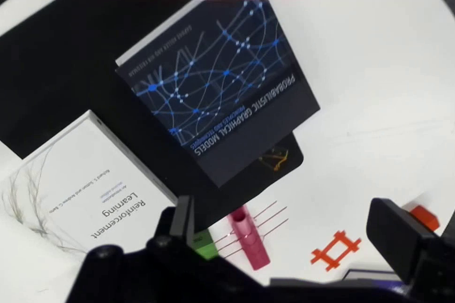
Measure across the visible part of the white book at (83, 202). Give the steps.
Actual size ≈ 18.7 cm
Edge pixels: (47, 239), (133, 154)
Apparent size = √((133 - 47)² + (239 - 154)²) = 121 px
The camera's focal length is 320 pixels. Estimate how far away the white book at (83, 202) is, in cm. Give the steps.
Depth = focal length × actual size / apparent size = 320 × 18.7 / 121 = 49.5 cm
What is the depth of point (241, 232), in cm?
62.7
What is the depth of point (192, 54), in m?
0.411
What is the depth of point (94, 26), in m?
0.406
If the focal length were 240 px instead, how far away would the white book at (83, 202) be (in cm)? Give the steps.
Depth = focal length × actual size / apparent size = 240 × 18.7 / 121 = 37.1 cm
